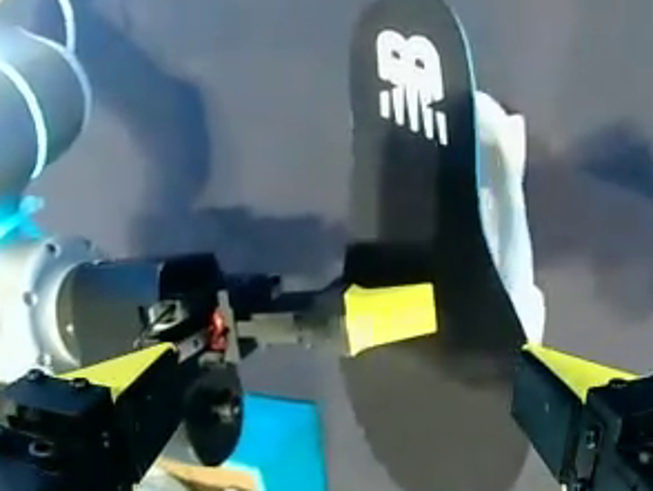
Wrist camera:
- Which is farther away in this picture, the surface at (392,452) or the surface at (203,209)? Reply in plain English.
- Ranking the surface at (392,452) and the surface at (203,209) by depth, the farther comes out as the surface at (203,209).
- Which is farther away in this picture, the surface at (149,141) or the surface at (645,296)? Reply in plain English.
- Ranking the surface at (149,141) and the surface at (645,296) by depth, the farther comes out as the surface at (149,141).
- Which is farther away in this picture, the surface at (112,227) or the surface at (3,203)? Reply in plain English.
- Ranking the surface at (112,227) and the surface at (3,203) by depth, the farther comes out as the surface at (112,227).
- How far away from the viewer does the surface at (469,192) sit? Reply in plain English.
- The distance from the camera to the surface at (469,192) is 195 millimetres.
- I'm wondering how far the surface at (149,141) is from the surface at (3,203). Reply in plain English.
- The distance of the surface at (3,203) from the surface at (149,141) is about 314 millimetres.
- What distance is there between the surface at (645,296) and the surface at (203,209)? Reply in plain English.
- The surface at (203,209) lies at a distance from the surface at (645,296) of about 486 millimetres.
